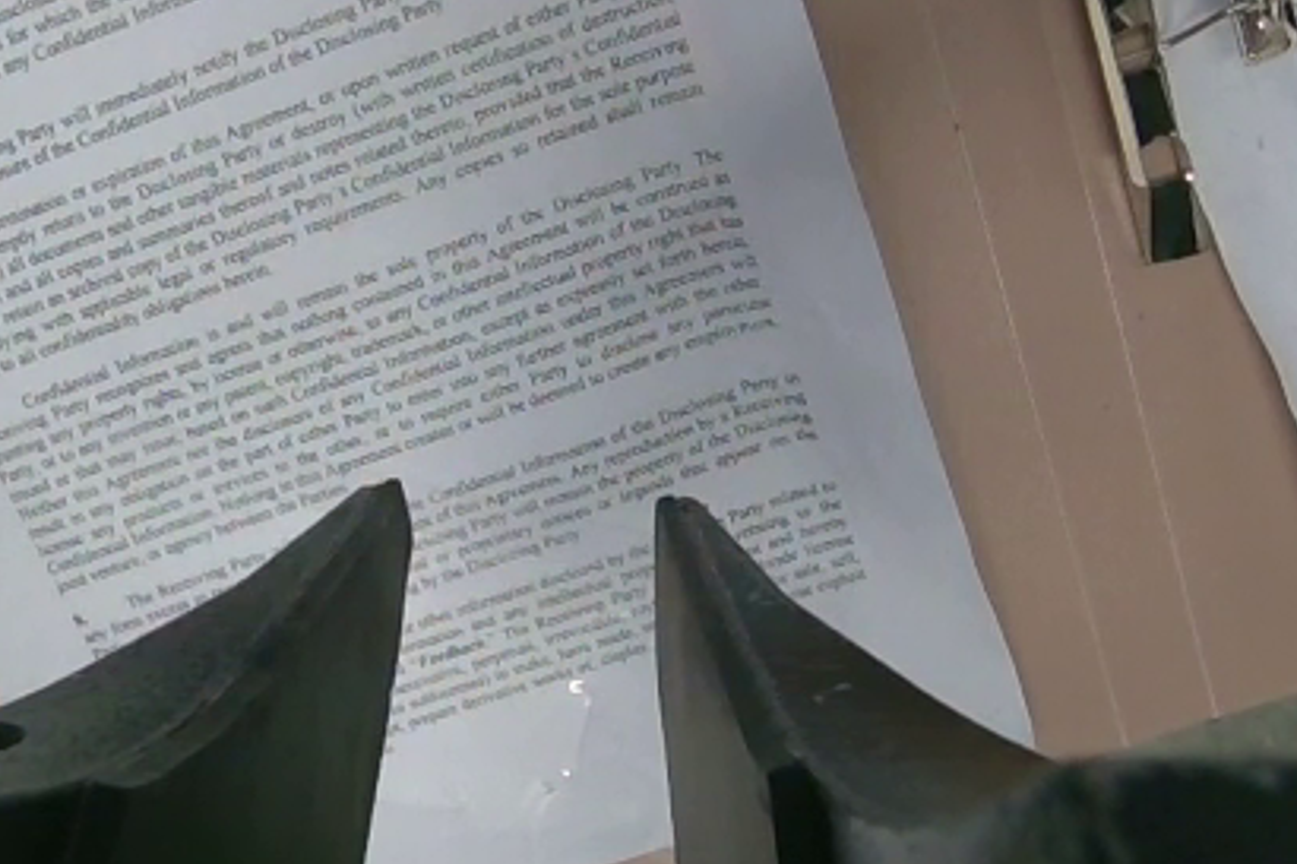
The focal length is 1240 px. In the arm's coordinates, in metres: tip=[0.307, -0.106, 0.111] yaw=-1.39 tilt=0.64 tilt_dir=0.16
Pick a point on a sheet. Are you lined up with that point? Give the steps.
Sheet: pixel (223, 61)
Where the gripper would land if lowered straight down: (540, 339)
Offset right in the picture ≈ -0.060 m
Offset up in the picture ≈ 0.053 m
Picture right, in the arm's axes = (cos(yaw), sin(yaw)) = (cos(-1.39), sin(-1.39)) = (0.180, -0.984)
Picture up, in the arm's axes = (-sin(yaw), cos(yaw)) = (0.984, 0.180)
Move = offset right · picture right + offset up · picture up = -0.060 · (0.180, -0.984) + 0.053 · (0.984, 0.180) = (0.041, 0.069) m
Target = tip + move = (0.307, -0.106) + (0.041, 0.069) = (0.348, -0.037) m
Length of the move = √(0.041² + 0.069²) = 0.080 m
Lined up (within 0.02 m)? 0.080 ≥ 0.02, so no
